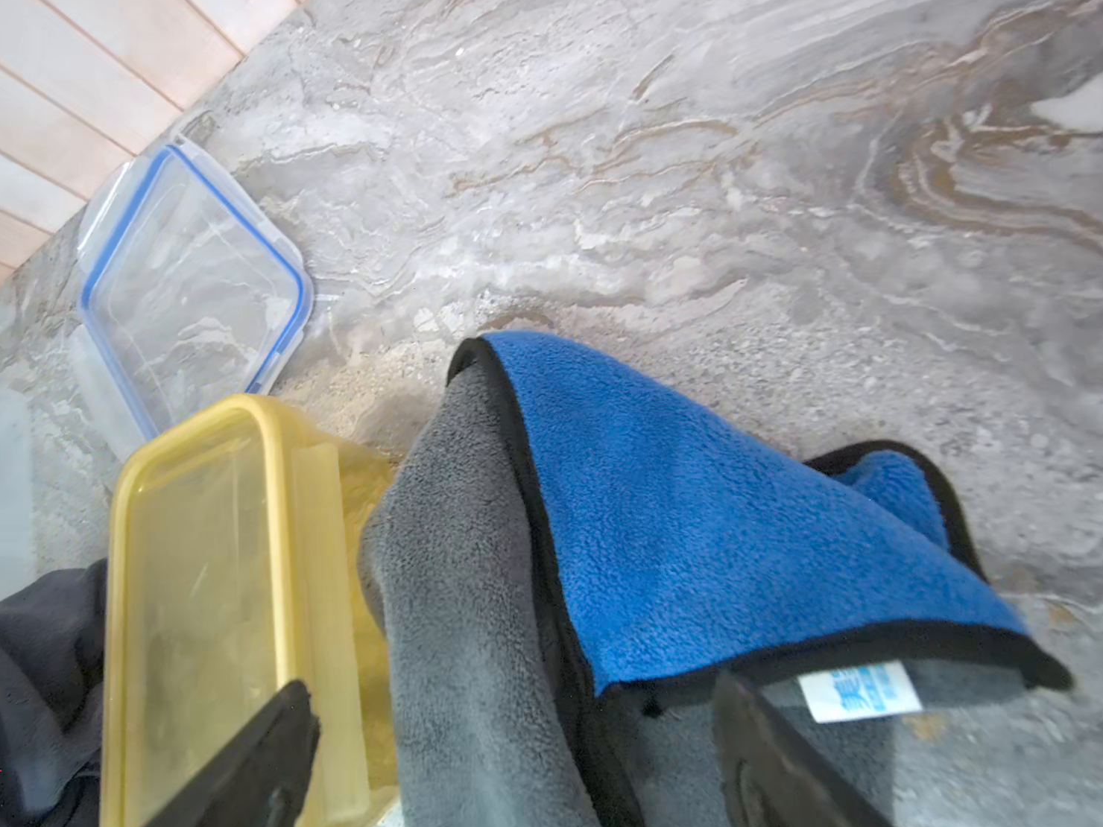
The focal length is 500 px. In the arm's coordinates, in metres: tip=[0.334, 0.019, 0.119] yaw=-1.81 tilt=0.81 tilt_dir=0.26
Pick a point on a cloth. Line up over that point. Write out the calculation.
Cloth: at (645, 526)
Where the gripper would land: (629, 644)
Error right in the picture ≈ 0.006 m
Error up in the picture ≈ 0.035 m
Picture right, in the arm's axes = (cos(yaw), sin(yaw)) = (cos(-1.81), sin(-1.81)) = (-0.237, -0.972)
Picture up, in the arm's axes = (-sin(yaw), cos(yaw)) = (0.972, -0.237)
Move = error right × picture right + error up × picture up = 0.006 × (-0.237, -0.972) + 0.035 × (0.972, -0.237) = (0.033, -0.014) m
Target = tip + move = (0.334, 0.019) + (0.033, -0.014) = (0.367, 0.005) m
Length of the move = √(0.033² + (-0.014)²) = 0.036 m
Lined up before the move (within 0.02 m)? 0.036 ≥ 0.02, so no
